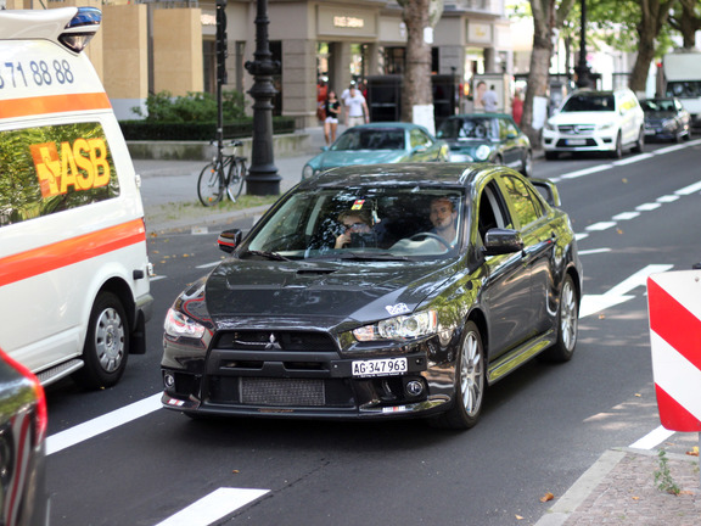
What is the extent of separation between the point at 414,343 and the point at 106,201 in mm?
3002

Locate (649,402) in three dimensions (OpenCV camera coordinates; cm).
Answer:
(193, 90, 860)

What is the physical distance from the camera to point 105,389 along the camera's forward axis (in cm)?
925

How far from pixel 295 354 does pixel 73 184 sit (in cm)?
254

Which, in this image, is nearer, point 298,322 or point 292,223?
point 298,322

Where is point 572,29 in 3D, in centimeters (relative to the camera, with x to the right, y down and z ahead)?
(1168, -1226, 7012)

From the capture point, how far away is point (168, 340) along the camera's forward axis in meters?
7.58

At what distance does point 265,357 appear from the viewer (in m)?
7.17

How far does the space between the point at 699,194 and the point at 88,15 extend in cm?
1815

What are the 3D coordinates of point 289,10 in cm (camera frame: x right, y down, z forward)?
(-222, -913, 4811)

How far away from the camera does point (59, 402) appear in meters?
8.89

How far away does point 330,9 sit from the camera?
163ft

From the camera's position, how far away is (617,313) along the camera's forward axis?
12.1 meters

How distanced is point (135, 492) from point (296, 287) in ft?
5.08

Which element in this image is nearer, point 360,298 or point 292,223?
point 360,298

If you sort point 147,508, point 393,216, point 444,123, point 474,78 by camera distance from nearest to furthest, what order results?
1. point 147,508
2. point 393,216
3. point 444,123
4. point 474,78

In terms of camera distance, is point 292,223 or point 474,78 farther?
point 474,78

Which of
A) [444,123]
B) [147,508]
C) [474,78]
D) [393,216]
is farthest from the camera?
[474,78]

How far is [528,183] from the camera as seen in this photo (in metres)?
10.1

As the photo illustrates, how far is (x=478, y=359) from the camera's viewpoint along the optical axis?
312 inches

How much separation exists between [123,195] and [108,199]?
23 centimetres

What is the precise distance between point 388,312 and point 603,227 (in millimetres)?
12932

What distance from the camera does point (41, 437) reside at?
3.88 m
